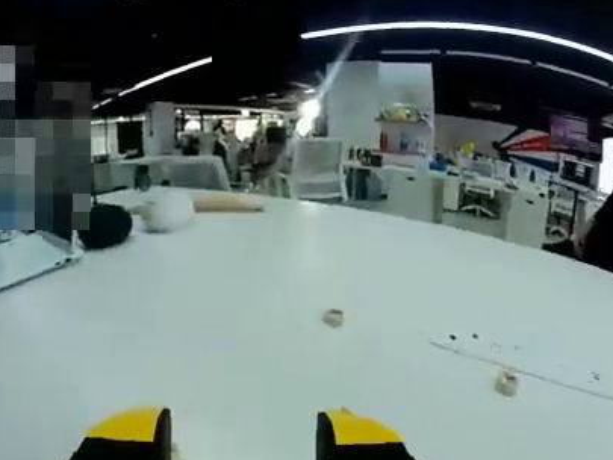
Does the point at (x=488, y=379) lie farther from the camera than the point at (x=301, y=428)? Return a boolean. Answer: True
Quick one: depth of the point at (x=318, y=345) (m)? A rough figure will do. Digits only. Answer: 0.34
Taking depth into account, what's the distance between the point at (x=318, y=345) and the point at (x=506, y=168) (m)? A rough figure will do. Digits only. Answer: 5.19
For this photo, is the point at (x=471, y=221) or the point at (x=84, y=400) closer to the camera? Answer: point at (x=84, y=400)
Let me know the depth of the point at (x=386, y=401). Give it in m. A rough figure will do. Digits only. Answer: 0.26
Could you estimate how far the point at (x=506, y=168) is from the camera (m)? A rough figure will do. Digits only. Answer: 4.28
